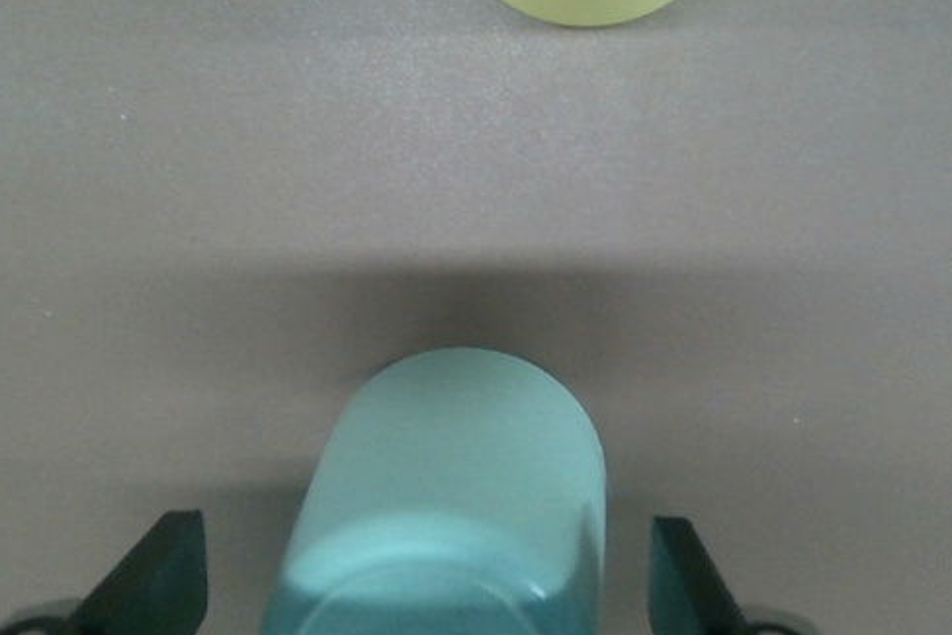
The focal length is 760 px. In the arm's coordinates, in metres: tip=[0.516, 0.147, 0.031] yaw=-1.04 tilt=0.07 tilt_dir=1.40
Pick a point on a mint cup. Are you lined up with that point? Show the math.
Mint cup: at (442, 542)
Spot straight below the gripper: (436, 536)
Offset right in the image ≈ 0.007 m
Offset up in the image ≈ 0.020 m
Image right, in the arm's axes = (cos(yaw), sin(yaw)) = (cos(-1.04), sin(-1.04)) = (0.506, -0.862)
Image up, in the arm's axes = (-sin(yaw), cos(yaw)) = (0.862, 0.506)
Move = offset right · image right + offset up · image up = 0.007 · (0.506, -0.862) + 0.020 · (0.862, 0.506) = (0.021, 0.004) m
New position = tip + move = (0.516, 0.147) + (0.021, 0.004) = (0.537, 0.151) m
Length of the move = √(0.021² + 0.004²) = 0.021 m
Lined up (within 0.02 m)? 0.021 ≥ 0.02, so no
